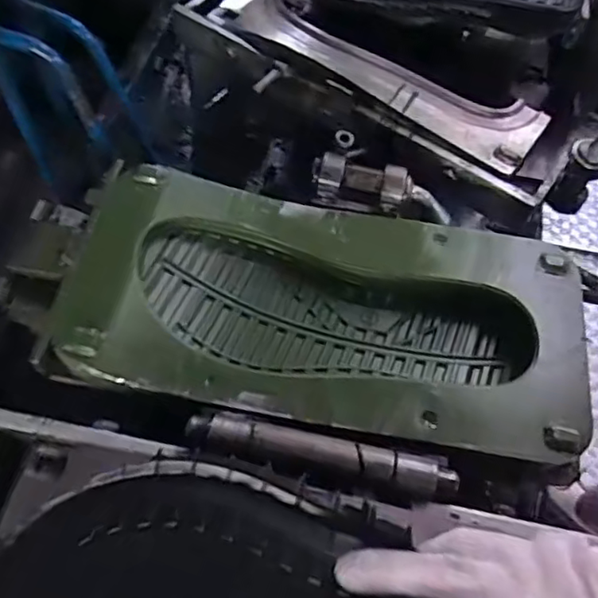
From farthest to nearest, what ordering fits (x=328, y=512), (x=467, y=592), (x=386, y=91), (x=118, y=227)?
(x=386, y=91)
(x=118, y=227)
(x=328, y=512)
(x=467, y=592)

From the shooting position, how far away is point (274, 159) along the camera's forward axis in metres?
0.680

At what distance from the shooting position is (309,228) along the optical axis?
0.446 m

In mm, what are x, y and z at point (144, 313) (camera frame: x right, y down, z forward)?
(-104, 10, 405)

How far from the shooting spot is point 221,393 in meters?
0.385

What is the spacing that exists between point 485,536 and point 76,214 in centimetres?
35.1

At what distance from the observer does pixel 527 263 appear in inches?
17.29

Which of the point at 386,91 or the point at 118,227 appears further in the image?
the point at 386,91

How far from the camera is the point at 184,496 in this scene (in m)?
0.323

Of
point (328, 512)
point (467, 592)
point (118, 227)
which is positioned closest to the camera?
point (467, 592)

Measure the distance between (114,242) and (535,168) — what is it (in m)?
0.502

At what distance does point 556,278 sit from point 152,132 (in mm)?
471

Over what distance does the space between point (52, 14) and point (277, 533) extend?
0.397 metres

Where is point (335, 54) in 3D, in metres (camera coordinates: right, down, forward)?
(0.032, -0.218, 0.530)

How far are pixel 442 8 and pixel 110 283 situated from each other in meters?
0.389

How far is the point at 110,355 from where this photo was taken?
1.254 feet

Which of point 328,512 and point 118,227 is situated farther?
point 118,227

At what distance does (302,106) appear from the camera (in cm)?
56.6

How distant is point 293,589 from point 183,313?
0.652ft

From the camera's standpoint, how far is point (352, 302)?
0.448m

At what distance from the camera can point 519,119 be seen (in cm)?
51.9

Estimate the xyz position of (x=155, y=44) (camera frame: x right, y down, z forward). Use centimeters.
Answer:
(-19.2, -34.2, 79.9)
